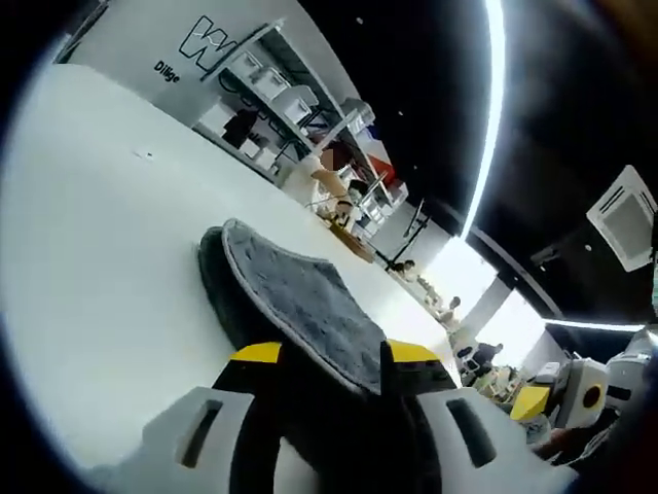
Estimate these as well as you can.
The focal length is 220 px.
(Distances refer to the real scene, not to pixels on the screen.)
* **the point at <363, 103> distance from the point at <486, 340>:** 6.1 meters.
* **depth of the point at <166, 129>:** 0.4 meters.
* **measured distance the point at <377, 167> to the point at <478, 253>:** 3.7 meters.
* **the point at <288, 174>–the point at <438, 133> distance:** 2.6 meters.
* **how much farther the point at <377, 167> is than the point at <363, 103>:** 2.1 meters.
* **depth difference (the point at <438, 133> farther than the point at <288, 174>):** 1.3 meters.
